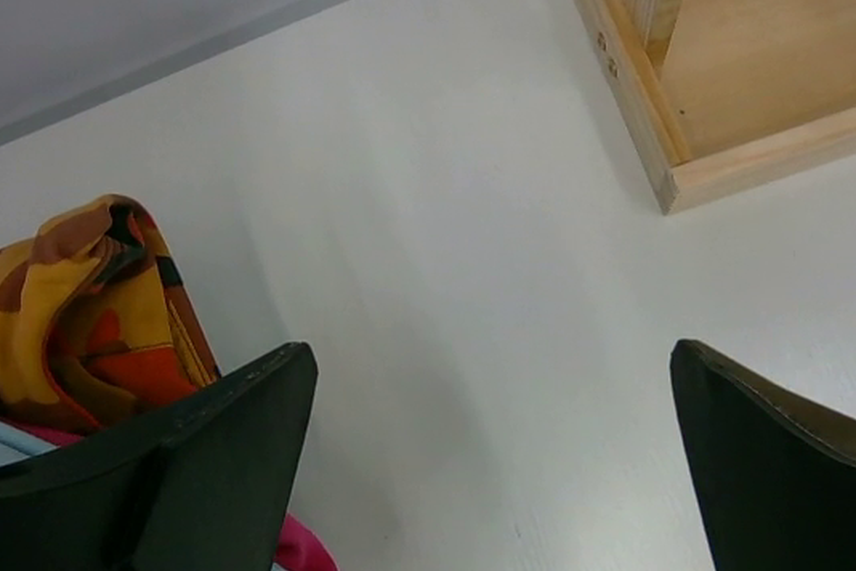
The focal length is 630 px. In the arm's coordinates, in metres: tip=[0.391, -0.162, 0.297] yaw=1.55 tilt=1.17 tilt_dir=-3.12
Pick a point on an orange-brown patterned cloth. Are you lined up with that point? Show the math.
Orange-brown patterned cloth: pixel (84, 336)
Where the gripper would land if lowered vertically: (535, 430)
Offset right in the image ≈ -0.205 m
Offset up in the image ≈ 0.034 m
Image right, in the arm's axes = (cos(yaw), sin(yaw)) = (cos(1.55), sin(1.55)) = (0.021, 1.000)
Image up, in the arm's axes = (-sin(yaw), cos(yaw)) = (-1.000, 0.021)
Move = offset right * image right + offset up * image up = -0.205 * (0.021, 1.000) + 0.034 * (-1.000, 0.021) = (-0.038, -0.204) m
Goal = tip + move = (0.391, -0.162) + (-0.038, -0.204) = (0.353, -0.366) m
Length of the move = sqrt((-0.038)^2 + (-0.204)^2) = 0.208 m
Lined up (within 0.02 m)? 0.208 >= 0.02, so no
